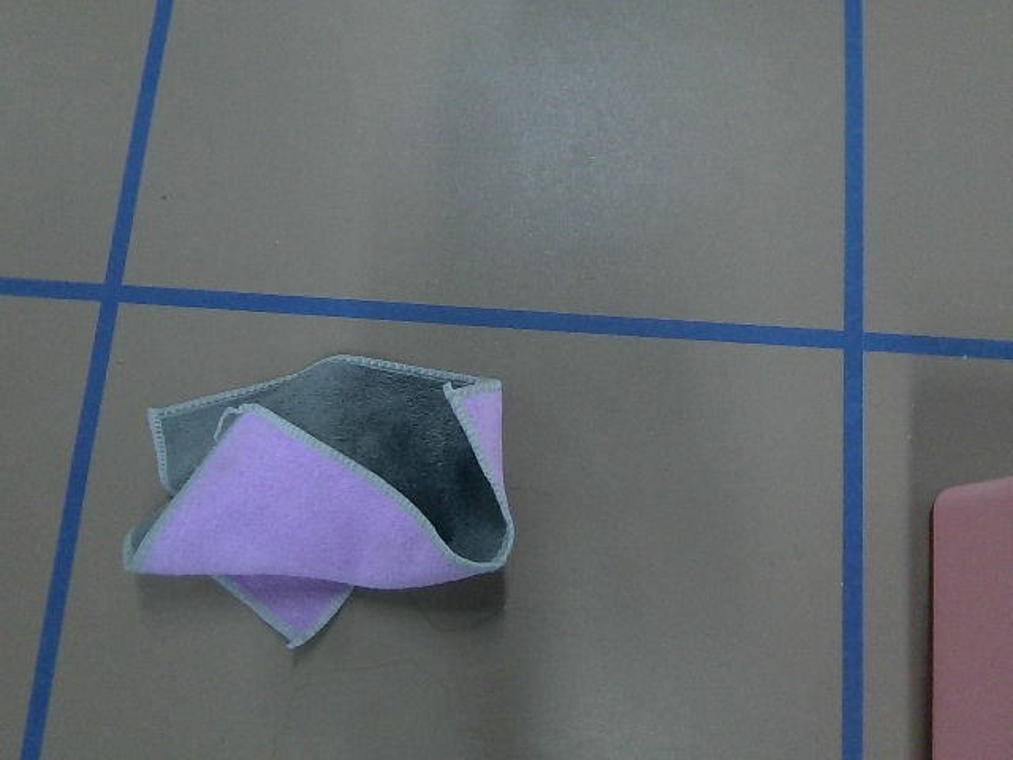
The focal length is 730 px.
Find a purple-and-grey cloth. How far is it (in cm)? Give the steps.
Location: (328, 478)
Endpoints: (124, 557), (501, 446)
Span in the image = √((501 − 124)² + (557 − 446)²) = 393 px
Real span ≈ 18.7 cm
Depth = focal length × real span ÷ span in the image = 730 × 18.7 ÷ 393 = 34.7 cm
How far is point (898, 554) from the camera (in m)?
0.366
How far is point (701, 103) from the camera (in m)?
0.410
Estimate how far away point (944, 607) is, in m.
0.346
